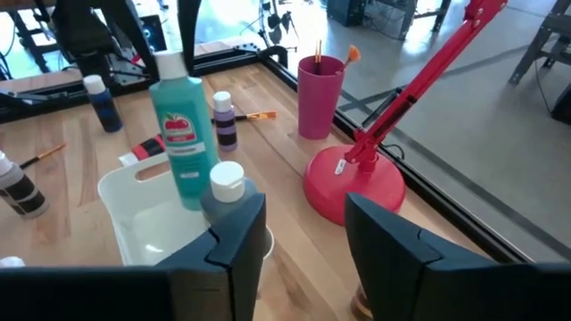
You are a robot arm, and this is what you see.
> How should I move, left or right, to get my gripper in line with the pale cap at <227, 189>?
left
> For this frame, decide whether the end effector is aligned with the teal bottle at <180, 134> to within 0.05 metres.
nope
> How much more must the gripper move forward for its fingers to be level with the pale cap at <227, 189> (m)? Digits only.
0.106
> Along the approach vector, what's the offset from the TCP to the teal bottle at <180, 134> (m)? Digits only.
0.164
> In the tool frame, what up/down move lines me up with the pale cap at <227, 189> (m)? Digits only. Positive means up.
-0.046
